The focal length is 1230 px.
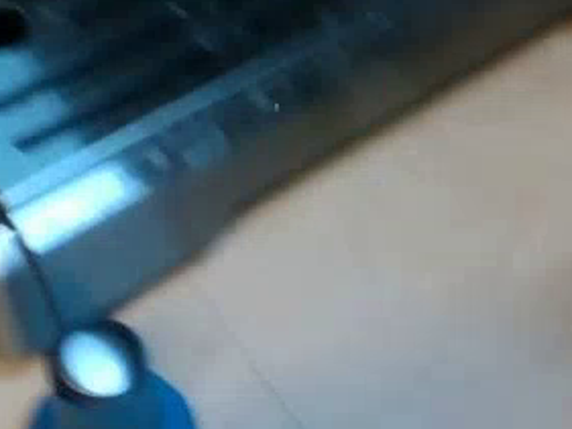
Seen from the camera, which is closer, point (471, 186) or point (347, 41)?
point (347, 41)

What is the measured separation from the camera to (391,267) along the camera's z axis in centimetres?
40.1

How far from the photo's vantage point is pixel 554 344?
39.0cm

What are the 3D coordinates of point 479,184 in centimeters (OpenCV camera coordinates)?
(6.6, -1.0, 41.9)

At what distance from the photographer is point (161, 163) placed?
351 millimetres

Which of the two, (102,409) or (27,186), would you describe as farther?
(27,186)

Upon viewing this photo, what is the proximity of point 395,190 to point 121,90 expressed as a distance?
106 millimetres

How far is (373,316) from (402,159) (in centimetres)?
6.1

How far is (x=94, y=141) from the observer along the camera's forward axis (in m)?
0.35

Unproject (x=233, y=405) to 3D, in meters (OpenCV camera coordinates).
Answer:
(-0.016, 0.058, 0.373)

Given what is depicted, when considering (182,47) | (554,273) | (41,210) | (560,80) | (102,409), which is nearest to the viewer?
(102,409)

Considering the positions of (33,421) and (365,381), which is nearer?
(33,421)

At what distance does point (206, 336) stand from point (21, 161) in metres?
0.08

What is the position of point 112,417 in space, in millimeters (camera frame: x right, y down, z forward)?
(-43, 50, 306)

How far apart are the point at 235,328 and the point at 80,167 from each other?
0.08 m

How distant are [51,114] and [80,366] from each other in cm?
8.5

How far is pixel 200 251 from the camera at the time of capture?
399 millimetres

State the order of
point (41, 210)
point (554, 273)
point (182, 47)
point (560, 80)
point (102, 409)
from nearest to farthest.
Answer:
point (102, 409) → point (41, 210) → point (182, 47) → point (554, 273) → point (560, 80)

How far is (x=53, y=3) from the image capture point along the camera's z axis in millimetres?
374

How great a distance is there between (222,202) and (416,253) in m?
0.07

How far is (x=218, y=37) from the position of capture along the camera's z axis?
371 mm

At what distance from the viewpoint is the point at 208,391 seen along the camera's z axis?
1.229 feet

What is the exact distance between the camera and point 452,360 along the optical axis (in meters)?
0.39
